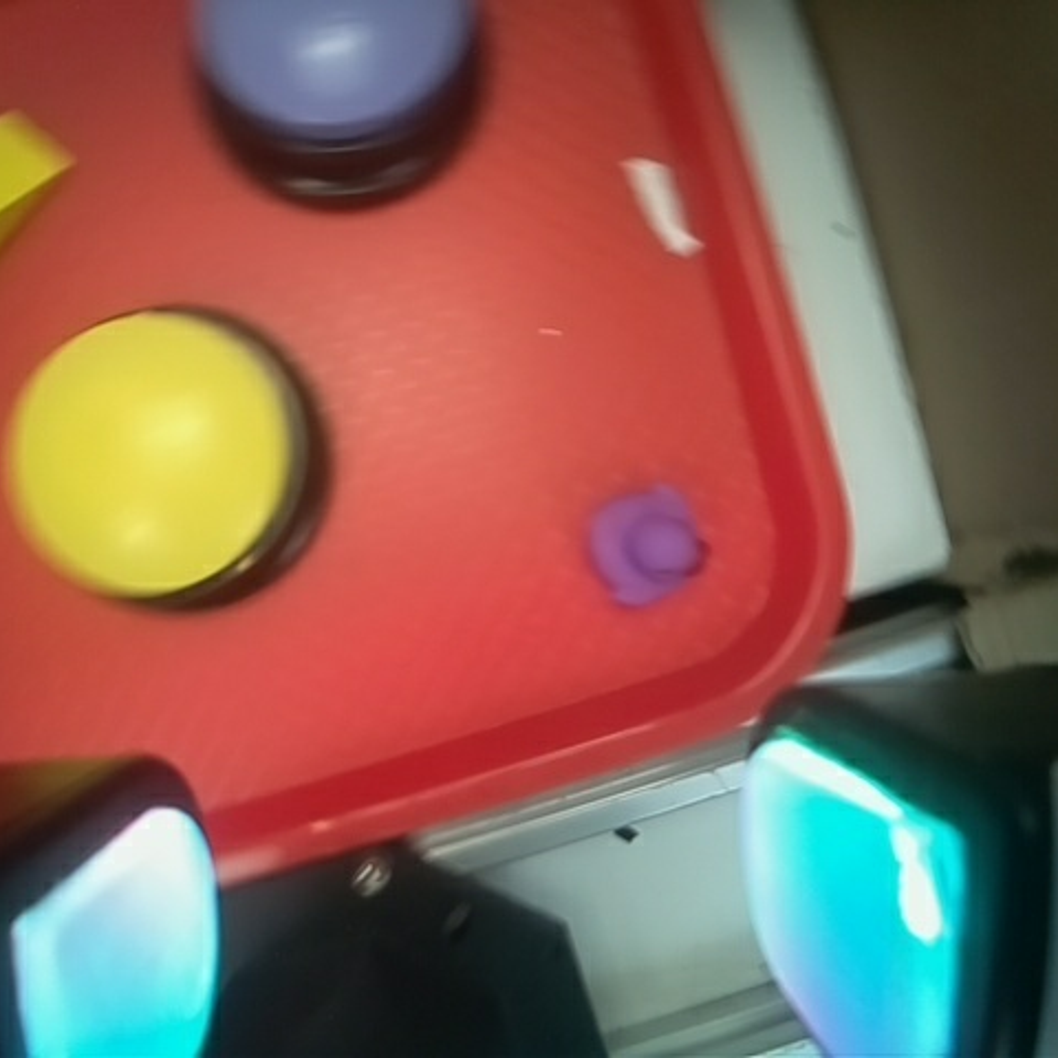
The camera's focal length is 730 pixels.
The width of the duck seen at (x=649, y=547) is 3 centimetres.
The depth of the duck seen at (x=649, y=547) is 20 centimetres.
